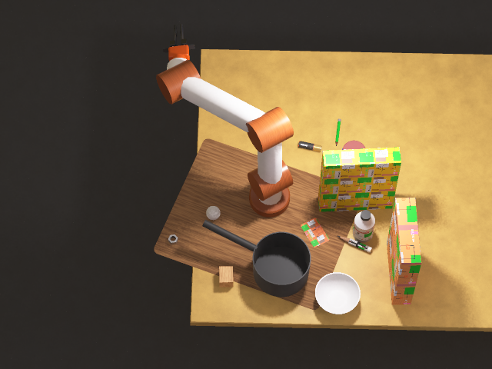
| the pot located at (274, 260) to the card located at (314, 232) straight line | 15 centimeters. |
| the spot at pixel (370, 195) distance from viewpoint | 450 centimeters. |
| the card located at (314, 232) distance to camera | 455 centimeters. |
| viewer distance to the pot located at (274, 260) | 450 centimeters. |
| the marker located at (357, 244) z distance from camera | 451 centimeters. |
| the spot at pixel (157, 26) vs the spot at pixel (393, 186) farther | The spot at pixel (157, 26). |
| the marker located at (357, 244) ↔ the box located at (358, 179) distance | 22 centimeters. |
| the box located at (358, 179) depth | 440 centimeters. |
